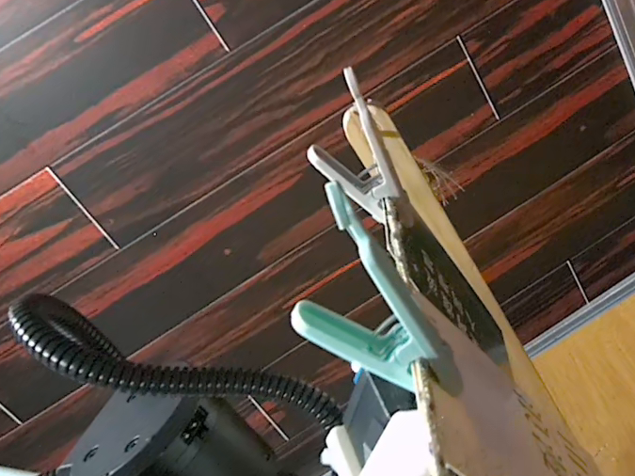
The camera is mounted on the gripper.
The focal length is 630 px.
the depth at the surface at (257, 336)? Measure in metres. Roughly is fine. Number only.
0.88
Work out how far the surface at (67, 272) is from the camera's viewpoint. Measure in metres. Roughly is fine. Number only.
0.84
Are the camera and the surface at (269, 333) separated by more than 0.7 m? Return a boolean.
true
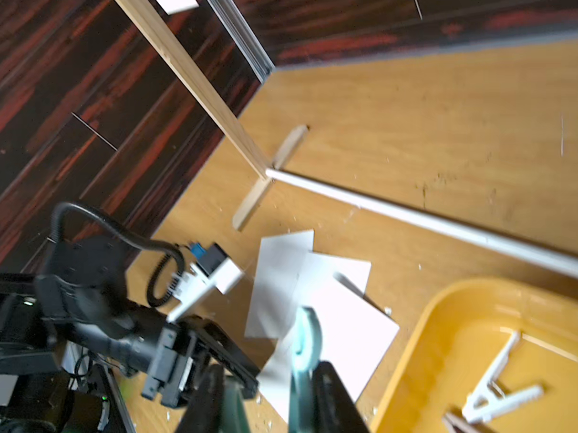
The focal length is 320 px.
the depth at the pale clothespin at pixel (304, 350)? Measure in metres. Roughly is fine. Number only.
0.09
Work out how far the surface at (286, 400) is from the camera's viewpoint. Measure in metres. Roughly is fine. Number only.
0.37
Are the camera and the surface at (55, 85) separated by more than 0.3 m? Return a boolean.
true
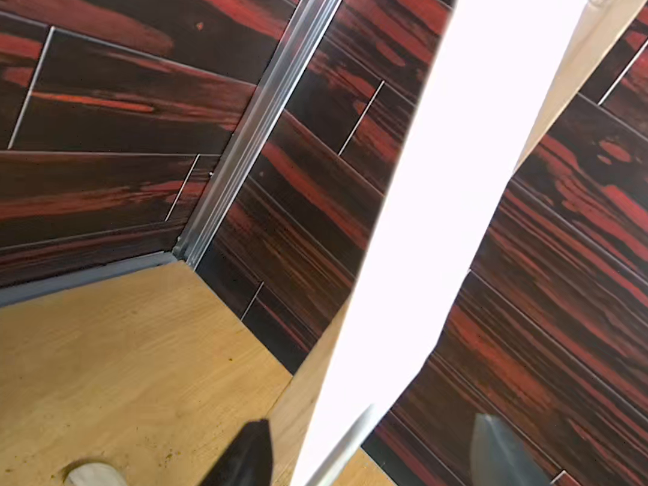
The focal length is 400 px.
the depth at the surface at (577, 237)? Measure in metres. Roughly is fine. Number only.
0.42
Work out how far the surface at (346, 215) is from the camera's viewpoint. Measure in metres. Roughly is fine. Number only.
0.54
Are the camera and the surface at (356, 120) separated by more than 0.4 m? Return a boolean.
true
